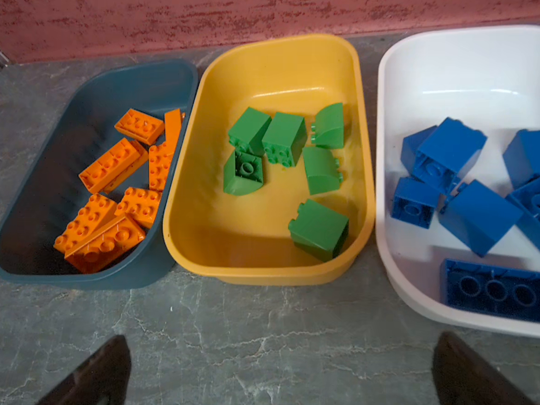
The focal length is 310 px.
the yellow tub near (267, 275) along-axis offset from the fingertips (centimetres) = 9.6
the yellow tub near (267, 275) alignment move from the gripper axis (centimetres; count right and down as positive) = -0.5, 6.1
